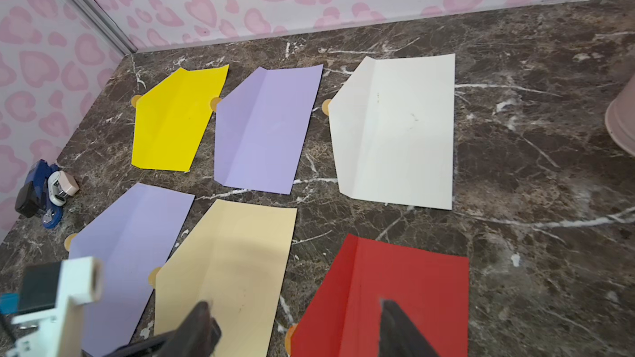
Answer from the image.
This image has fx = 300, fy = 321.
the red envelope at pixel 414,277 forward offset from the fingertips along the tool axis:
16 centimetres.
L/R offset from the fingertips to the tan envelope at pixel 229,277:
Left: 8 centimetres.
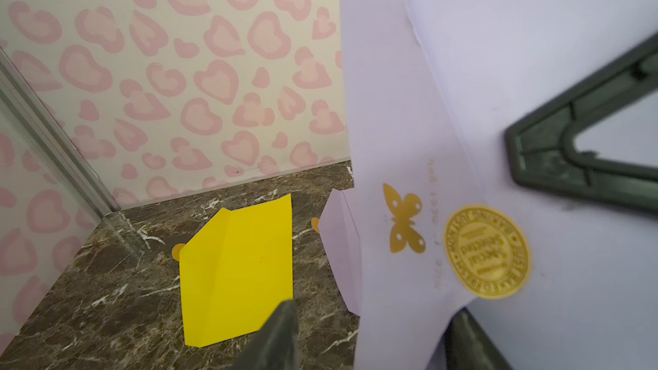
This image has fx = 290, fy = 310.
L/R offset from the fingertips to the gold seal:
Right: 3 centimetres.
